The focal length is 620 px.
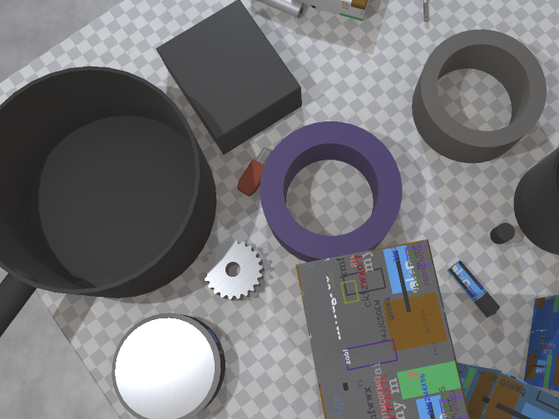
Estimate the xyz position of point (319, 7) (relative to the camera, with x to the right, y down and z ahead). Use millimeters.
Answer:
(37, -186, 571)

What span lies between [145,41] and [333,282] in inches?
16.30

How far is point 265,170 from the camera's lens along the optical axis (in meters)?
0.497

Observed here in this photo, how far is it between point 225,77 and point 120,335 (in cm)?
23.3

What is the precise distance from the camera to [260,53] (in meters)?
0.521

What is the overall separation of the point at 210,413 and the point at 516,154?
1.123ft

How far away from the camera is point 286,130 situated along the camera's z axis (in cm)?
55.3

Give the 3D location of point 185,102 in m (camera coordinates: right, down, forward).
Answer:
(-0.084, -0.097, 0.564)

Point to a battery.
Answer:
[473, 288]

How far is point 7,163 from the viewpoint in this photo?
0.506m

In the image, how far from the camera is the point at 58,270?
21.07 inches

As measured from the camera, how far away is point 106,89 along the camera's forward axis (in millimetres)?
505

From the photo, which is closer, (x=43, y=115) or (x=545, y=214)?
(x=545, y=214)

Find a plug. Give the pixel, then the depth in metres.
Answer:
(254, 174), 0.535 metres

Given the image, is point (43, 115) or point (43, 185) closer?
point (43, 115)

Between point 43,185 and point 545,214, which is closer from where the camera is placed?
point 545,214

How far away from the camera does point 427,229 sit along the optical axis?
529 millimetres

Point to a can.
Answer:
(168, 367)

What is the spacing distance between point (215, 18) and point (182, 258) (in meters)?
0.206

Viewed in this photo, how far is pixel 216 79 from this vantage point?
1.702 feet

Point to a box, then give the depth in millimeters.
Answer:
(231, 76), 519 millimeters
